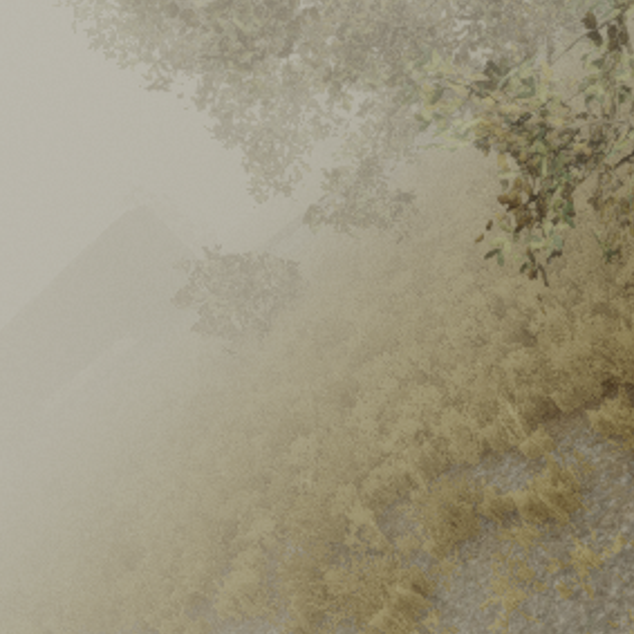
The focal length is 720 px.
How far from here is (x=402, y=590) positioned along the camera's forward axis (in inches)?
241

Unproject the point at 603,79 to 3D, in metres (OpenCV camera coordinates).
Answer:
(2.69, -2.23, 6.36)

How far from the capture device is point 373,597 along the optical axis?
6287 millimetres

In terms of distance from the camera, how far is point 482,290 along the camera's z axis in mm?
10625

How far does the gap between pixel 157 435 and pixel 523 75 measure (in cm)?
1494

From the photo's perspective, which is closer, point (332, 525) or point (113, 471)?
point (332, 525)

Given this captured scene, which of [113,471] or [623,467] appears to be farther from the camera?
[113,471]

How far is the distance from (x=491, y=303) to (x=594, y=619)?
579cm

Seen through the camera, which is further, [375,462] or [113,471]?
[113,471]

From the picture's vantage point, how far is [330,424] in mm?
10866

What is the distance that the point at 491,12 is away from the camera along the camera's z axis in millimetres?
10614

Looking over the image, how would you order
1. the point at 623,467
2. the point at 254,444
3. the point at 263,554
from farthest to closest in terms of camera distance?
1. the point at 254,444
2. the point at 263,554
3. the point at 623,467

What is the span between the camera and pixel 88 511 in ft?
58.4

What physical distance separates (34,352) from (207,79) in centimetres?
2619

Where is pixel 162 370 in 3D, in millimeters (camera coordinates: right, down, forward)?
(-5296, 1884, 26492)

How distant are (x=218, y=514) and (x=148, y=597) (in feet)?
4.57

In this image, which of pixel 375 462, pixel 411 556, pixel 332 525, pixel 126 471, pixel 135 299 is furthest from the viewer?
pixel 135 299

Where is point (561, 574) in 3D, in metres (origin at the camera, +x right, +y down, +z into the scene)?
(1.88, 1.97, 5.32)

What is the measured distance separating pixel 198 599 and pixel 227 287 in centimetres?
977

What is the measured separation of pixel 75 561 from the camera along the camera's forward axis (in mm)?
15183

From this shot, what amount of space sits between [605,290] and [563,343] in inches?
64.2
